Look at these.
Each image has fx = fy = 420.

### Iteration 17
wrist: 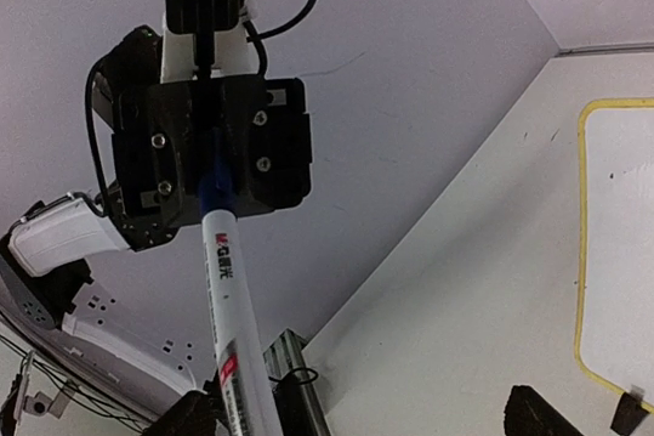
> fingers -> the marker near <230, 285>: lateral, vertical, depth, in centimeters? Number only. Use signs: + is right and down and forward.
[-3.3, -2.7, 1.5]

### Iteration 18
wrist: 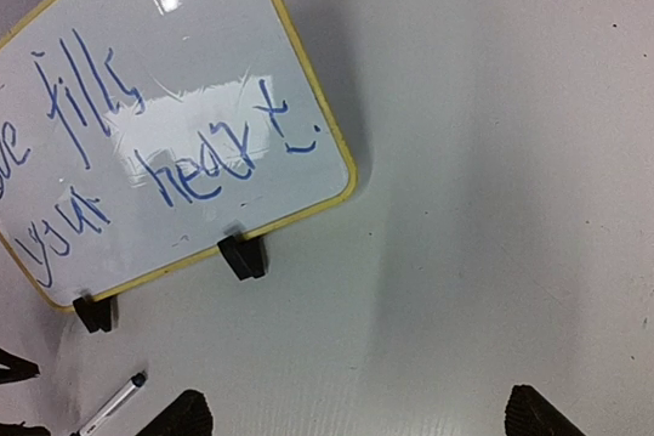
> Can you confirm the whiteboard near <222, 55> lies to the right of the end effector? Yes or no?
No.
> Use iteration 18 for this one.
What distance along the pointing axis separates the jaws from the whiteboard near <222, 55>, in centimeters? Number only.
17.6
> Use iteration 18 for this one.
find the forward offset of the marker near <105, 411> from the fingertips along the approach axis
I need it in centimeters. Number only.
11.5
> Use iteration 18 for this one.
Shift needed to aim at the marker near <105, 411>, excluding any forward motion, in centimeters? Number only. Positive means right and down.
[-22.4, 20.5]
